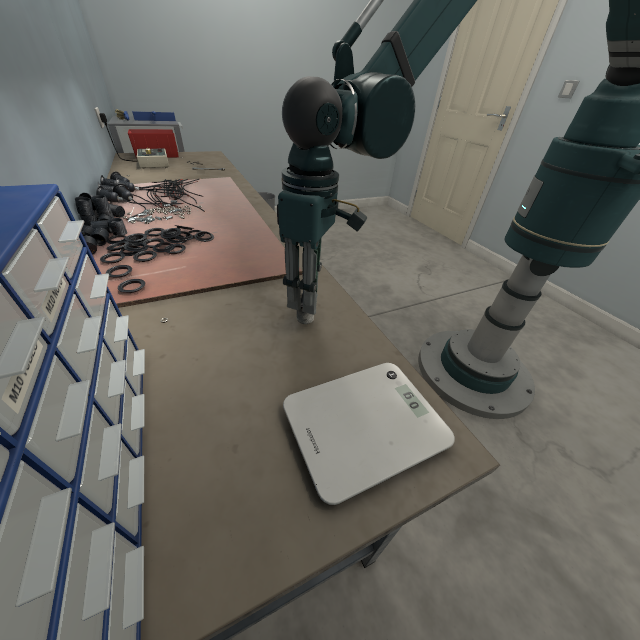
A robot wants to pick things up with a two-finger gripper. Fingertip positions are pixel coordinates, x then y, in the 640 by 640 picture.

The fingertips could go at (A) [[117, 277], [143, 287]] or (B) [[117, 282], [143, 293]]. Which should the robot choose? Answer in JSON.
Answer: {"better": "B", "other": "slips"}

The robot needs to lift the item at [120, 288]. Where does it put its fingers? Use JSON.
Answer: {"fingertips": [[113, 292], [150, 282]]}

